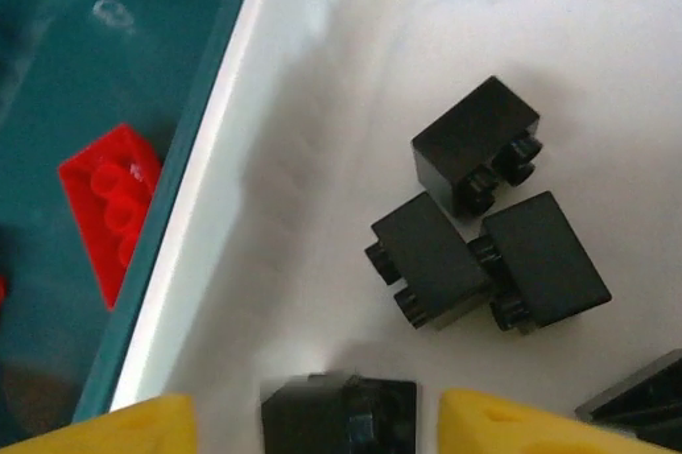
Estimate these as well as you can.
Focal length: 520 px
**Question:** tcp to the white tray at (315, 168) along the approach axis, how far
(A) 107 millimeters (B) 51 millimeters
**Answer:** A

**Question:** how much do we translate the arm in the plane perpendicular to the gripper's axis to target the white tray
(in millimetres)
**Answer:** 3 millimeters to the right, 8 millimeters up.

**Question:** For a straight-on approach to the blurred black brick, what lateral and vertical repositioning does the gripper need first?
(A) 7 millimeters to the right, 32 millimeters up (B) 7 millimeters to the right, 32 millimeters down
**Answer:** B

